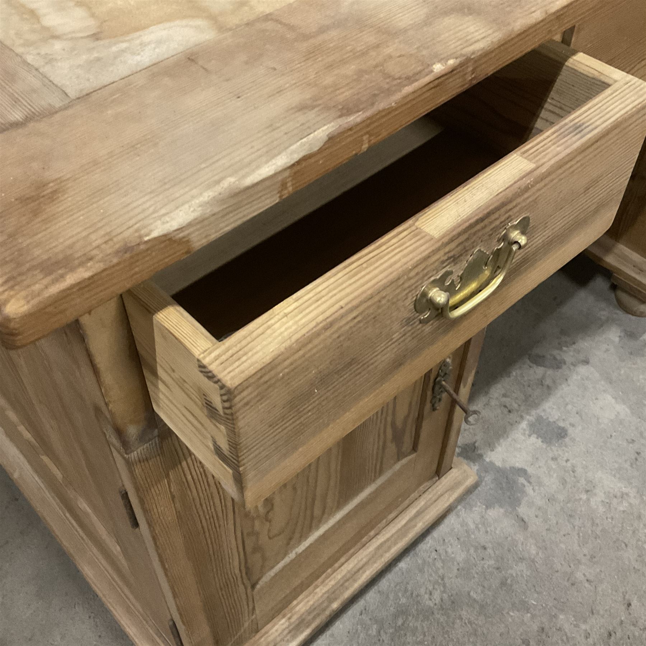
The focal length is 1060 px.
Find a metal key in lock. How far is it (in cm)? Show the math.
Location: (451, 393)
Opposite edges: (437, 369), (472, 425)
Size in the image = √((472 − 437)² + (425 − 369)²) = 66 px
True size ≈ 6.7 cm
Distance = focal length × true size ÷ size in the image = 1060 × 6.7 ÷ 66 = 107.6 cm
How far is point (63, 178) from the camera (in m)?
0.674
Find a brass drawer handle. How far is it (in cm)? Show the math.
Location: (471, 277)
Opposite edges: (420, 320), (528, 227)
Size in the image = √((528 − 420)² + (320 − 227)²) = 143 px
True size ≈ 10.3 cm
Distance = focal length × true size ÷ size in the image = 1060 × 10.3 ÷ 143 = 76.3 cm
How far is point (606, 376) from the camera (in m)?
1.506
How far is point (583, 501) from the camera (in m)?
1.368
